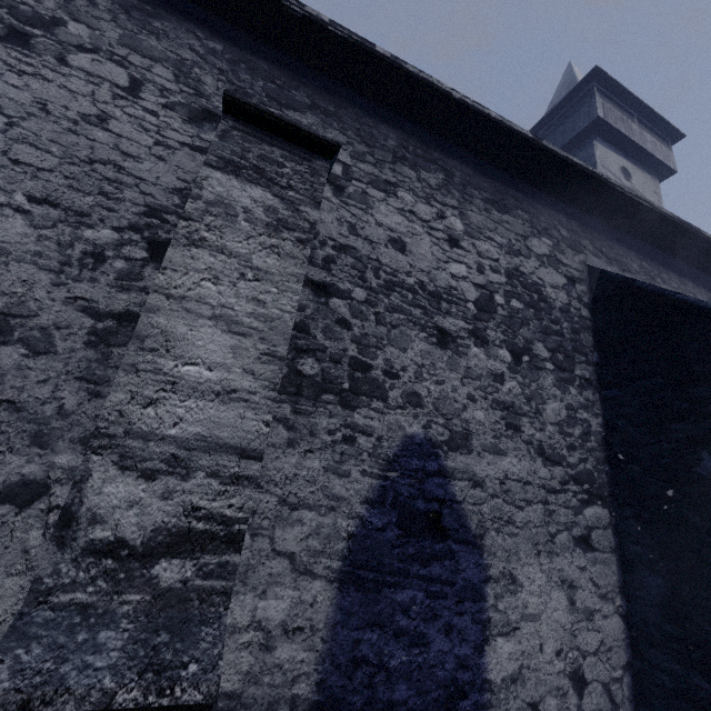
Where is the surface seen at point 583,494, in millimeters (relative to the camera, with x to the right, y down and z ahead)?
(2234, 1364, 3479)

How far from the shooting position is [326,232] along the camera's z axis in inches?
125

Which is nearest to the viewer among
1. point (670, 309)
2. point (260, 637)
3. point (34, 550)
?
point (34, 550)

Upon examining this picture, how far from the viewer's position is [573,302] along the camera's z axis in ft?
14.0

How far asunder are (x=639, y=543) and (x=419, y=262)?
11.0 feet

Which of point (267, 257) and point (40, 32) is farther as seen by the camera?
point (40, 32)

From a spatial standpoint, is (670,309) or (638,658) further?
(670,309)

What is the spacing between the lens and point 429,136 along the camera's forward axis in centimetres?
411

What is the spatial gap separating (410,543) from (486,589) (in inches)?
30.0

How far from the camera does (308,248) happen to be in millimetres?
1900

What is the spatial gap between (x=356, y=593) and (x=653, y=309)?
3983mm

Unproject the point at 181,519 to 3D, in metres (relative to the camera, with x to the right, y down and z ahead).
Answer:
(-0.63, 0.60, 1.29)

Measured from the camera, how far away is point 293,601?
89.7 inches

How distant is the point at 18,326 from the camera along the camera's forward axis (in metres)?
2.13

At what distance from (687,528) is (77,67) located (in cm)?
619

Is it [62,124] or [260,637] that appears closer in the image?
[260,637]

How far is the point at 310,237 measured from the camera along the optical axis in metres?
1.93

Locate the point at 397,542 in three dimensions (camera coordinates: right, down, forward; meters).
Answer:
(0.31, 1.39, 2.64)

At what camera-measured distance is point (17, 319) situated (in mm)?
2139

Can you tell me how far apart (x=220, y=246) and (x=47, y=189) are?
170 cm

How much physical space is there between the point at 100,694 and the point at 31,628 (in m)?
0.29

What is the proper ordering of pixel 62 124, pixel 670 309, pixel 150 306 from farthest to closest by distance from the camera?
1. pixel 670 309
2. pixel 62 124
3. pixel 150 306

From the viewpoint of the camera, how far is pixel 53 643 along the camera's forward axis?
3.34 ft
